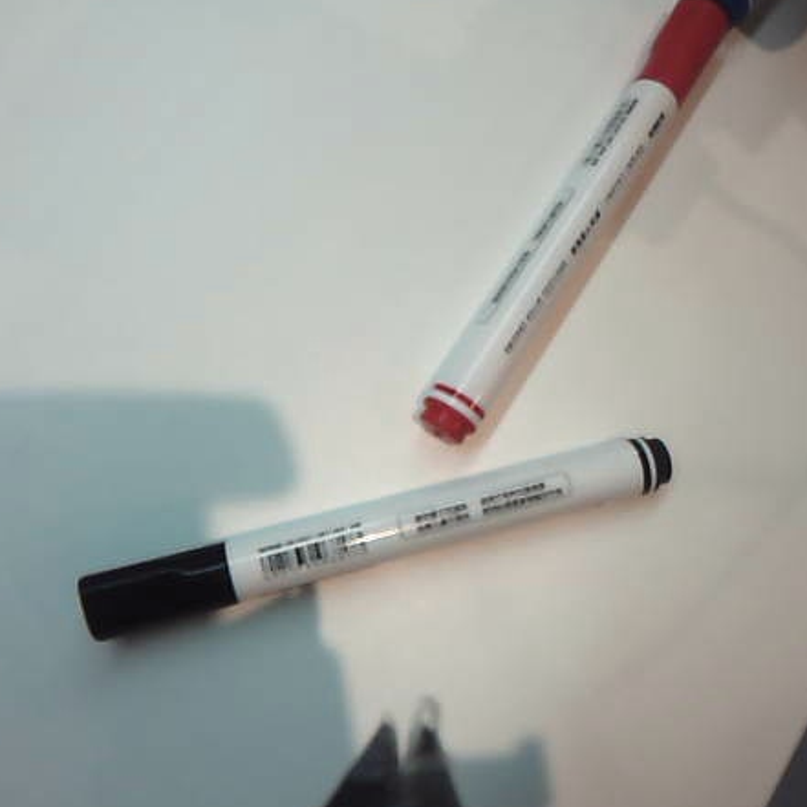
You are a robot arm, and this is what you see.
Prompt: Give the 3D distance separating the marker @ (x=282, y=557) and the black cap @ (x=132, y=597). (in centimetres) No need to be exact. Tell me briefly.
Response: The 3D distance between the marker @ (x=282, y=557) and the black cap @ (x=132, y=597) comes to 3 cm.

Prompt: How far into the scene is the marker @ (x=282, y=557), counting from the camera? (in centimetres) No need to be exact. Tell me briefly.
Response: The estimated depth of the marker @ (x=282, y=557) from the camera is 19 cm.

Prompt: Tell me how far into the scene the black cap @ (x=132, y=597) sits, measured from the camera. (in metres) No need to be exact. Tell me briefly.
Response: The black cap @ (x=132, y=597) is at a depth of 0.18 m.

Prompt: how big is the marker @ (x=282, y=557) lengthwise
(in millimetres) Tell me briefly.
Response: A ruler laid along the marker @ (x=282, y=557) would read about 143 mm.

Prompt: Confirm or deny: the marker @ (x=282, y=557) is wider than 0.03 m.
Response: No

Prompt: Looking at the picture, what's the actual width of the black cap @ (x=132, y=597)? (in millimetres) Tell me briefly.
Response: The physical width of the black cap @ (x=132, y=597) comes out to 14 mm.

